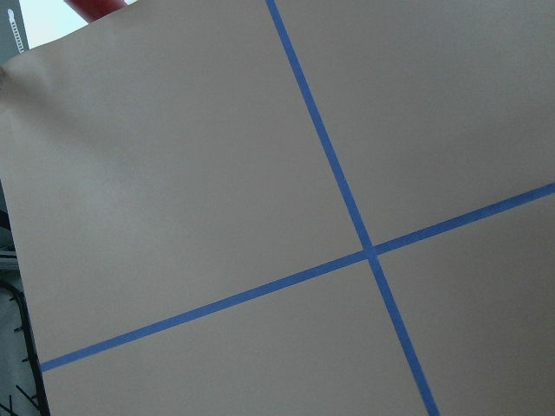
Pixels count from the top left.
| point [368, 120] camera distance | 17.0 in |
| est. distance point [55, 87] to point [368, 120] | 15.6 in |
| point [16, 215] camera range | 19.6 in |
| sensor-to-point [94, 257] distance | 18.5 in |
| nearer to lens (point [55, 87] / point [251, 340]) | Point [251, 340] |
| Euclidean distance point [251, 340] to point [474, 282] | 9.0 in |
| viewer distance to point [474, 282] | 15.4 in |
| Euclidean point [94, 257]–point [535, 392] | 18.7 in |
